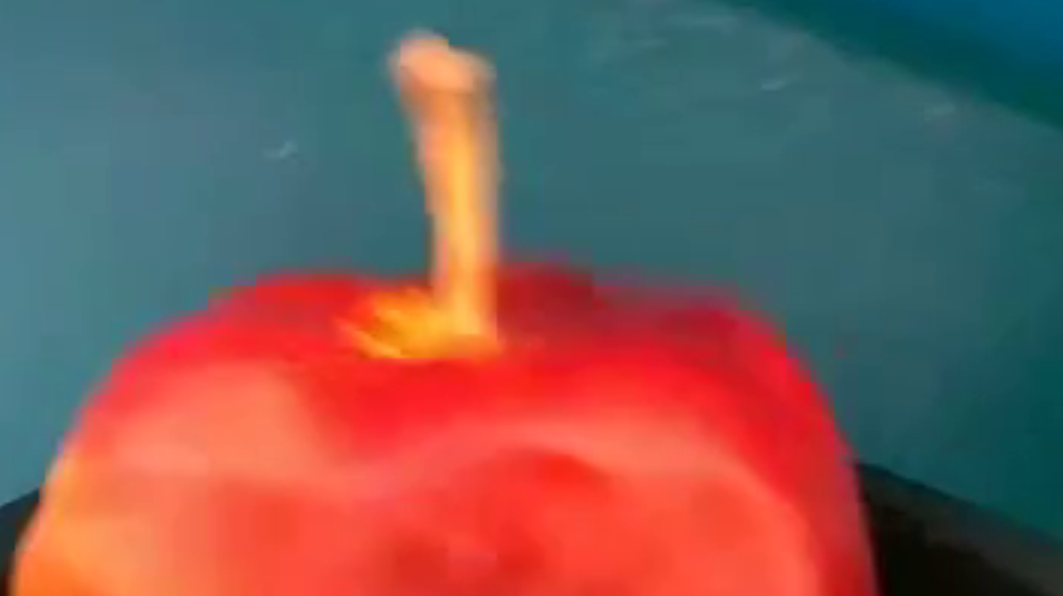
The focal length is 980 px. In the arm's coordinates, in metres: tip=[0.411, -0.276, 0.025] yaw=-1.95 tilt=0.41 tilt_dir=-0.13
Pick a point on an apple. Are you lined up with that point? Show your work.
Apple: pixel (447, 579)
Spot straight below the gripper: (488, 493)
Error right in the image ≈ -0.002 m
Error up in the image ≈ -0.001 m
Image right, in the arm's axes = (cos(yaw), sin(yaw)) = (cos(-1.95), sin(-1.95)) = (-0.370, -0.929)
Image up, in the arm's axes = (-sin(yaw), cos(yaw)) = (0.929, -0.370)
Move = error right * image right + error up * image up = -0.002 * (-0.370, -0.929) + (-0.001) * (0.929, -0.370) = (0.000, 0.002) m
Target = tip + move = (0.411, -0.276) + (0.000, 0.002) = (0.411, -0.274) m
Distance to move = sqrt(0.000^2 + 0.002^2) = 0.002 m
Lined up (within 0.02 m)? 0.002 < 0.02, so yes
